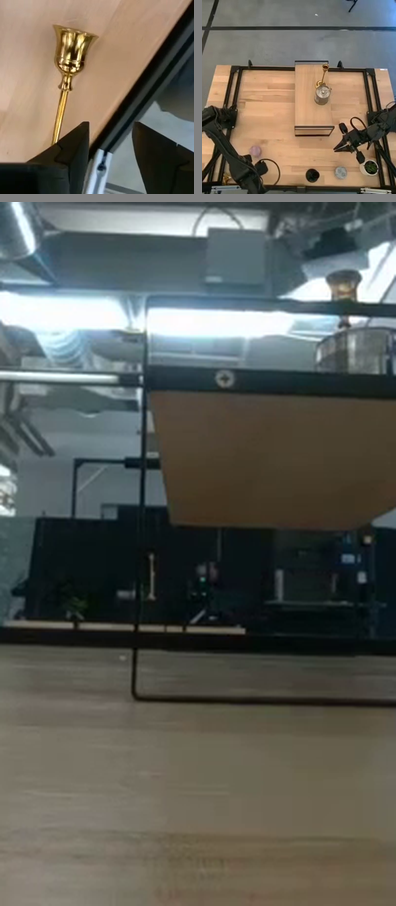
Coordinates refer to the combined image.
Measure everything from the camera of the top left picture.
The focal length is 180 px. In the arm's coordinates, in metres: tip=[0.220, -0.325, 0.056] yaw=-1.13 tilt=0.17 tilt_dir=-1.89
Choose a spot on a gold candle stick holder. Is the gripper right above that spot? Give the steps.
Gold candle stick holder: pixel (66, 81)
Going straight down, the gripper lands at: (96, 88)
Gap right in the picture: about -0.027 m
Gap up in the picture: about 0.015 m
Picture right, in the arm's axes = (cos(yaw), sin(yaw)) = (cos(-1.13), sin(-1.13)) = (0.427, -0.904)
Picture up, in the arm's axes = (-sin(yaw), cos(yaw)) = (0.904, 0.427)
Move = gap right * picture right + gap up * picture up = -0.027 * (0.427, -0.904) + 0.015 * (0.904, 0.427) = (0.002, 0.031) m
Target = tip + move = (0.220, -0.325) + (0.002, 0.031) = (0.222, -0.294) m
Length of the move = sqrt(0.002^2 + 0.031^2) = 0.031 m
Lined up (within 0.02 m)? 0.031 >= 0.02, so no
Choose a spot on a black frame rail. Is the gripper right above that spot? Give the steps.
Black frame rail: pixel (157, 70)
Going straight down, the gripper lands at: (96, 88)
Gap right in the picture: about 0.058 m
Gap up in the picture: about 0.017 m
Picture right, in the arm's axes = (cos(yaw), sin(yaw)) = (cos(-1.13), sin(-1.13)) = (0.427, -0.904)
Picture up, in the arm's axes = (-sin(yaw), cos(yaw)) = (0.904, 0.427)
Move = gap right * picture right + gap up * picture up = 0.058 * (0.427, -0.904) + 0.017 * (0.904, 0.427) = (0.040, -0.045) m
Target = tip + move = (0.220, -0.325) + (0.040, -0.045) = (0.260, -0.370) m
Length of the move = sqrt(0.040^2 + (-0.045)^2) = 0.060 m
Lined up (within 0.02 m)? 0.060 >= 0.02, so no
